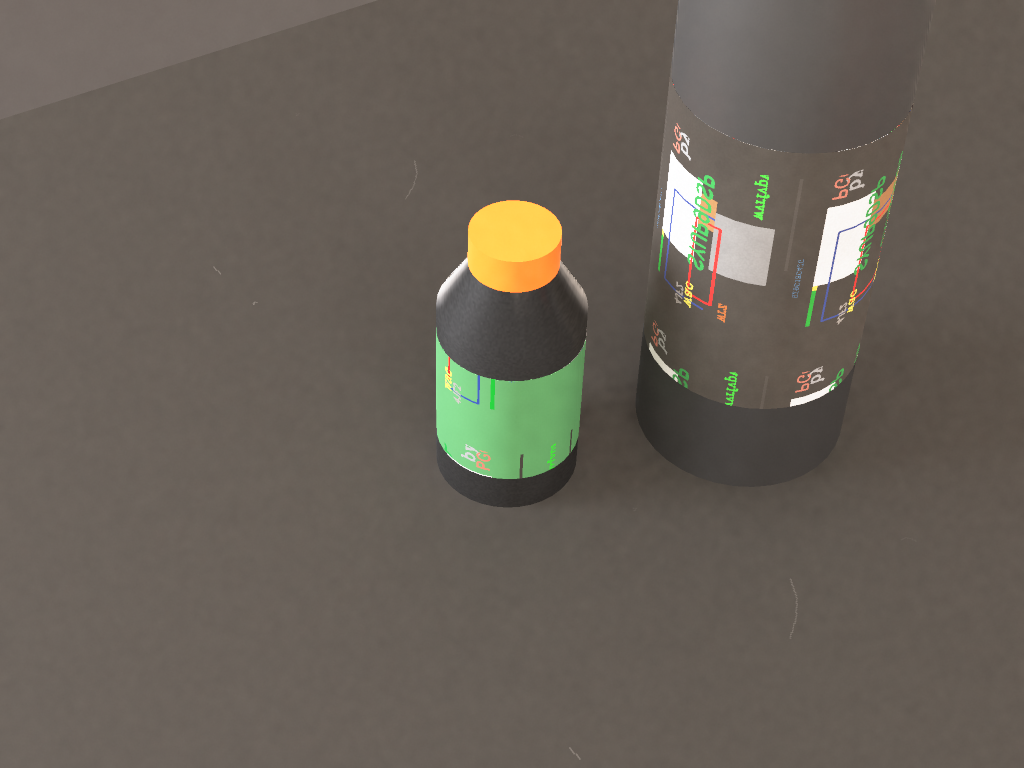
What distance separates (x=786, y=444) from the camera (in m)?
0.66

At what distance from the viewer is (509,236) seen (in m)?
0.60

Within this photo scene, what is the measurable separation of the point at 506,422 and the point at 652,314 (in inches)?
2.57

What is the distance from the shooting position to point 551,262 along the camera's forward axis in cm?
59.9

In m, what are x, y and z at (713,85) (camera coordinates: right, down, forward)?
(0.060, -0.089, 0.560)

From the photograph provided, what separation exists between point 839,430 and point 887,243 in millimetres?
115

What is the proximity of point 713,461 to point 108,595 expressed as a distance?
0.21 meters

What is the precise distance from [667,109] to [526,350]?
0.291ft

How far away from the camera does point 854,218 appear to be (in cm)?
58.8

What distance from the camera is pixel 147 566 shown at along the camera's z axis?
2.089 ft

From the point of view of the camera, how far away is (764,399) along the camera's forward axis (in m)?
0.64

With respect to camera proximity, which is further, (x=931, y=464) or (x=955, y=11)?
(x=955, y=11)

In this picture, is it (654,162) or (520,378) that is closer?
(520,378)

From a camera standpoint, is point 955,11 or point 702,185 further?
point 955,11

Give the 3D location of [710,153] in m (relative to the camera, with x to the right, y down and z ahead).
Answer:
(0.061, -0.070, 0.577)

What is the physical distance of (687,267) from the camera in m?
0.61

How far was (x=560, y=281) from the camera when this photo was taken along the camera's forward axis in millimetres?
610
